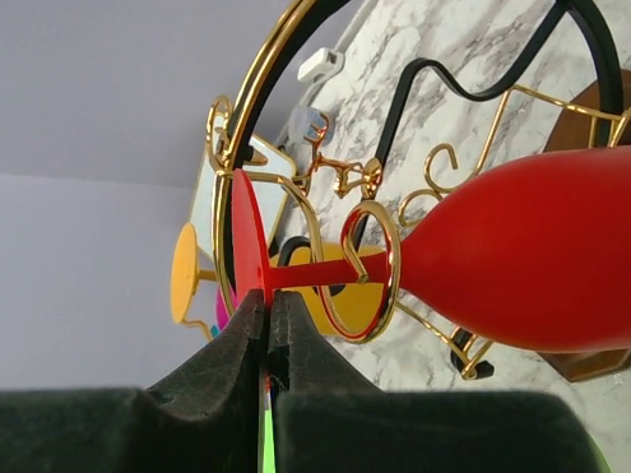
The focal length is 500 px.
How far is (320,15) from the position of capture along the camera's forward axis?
0.228 meters

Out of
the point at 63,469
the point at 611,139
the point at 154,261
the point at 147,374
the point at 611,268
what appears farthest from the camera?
the point at 154,261

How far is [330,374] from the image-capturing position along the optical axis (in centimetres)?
8.3

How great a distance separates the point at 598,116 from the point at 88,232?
92.1cm

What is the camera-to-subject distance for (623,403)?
0.350m

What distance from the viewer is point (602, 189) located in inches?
6.54

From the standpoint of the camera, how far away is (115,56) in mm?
764

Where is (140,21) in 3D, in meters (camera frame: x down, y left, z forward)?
(-0.313, 0.254, 0.714)

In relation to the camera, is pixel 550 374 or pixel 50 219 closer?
pixel 550 374

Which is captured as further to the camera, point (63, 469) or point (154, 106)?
point (154, 106)

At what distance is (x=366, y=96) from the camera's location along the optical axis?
0.701 meters

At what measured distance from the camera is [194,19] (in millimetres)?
729

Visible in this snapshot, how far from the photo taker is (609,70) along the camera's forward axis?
1.019ft

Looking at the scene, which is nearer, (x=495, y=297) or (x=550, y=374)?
(x=495, y=297)

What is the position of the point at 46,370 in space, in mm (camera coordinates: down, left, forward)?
(233, 467, 849)

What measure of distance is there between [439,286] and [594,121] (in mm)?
239

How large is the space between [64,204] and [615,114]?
0.969 m

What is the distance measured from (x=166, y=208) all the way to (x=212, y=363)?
1.046 m

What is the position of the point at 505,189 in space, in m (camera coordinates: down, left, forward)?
(-0.016, -0.065, 0.173)

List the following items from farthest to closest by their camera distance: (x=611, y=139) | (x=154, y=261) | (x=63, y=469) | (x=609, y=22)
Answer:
(x=154, y=261) > (x=609, y=22) > (x=611, y=139) > (x=63, y=469)

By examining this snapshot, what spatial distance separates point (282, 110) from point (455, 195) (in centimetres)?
79.4

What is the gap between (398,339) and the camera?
0.591 meters
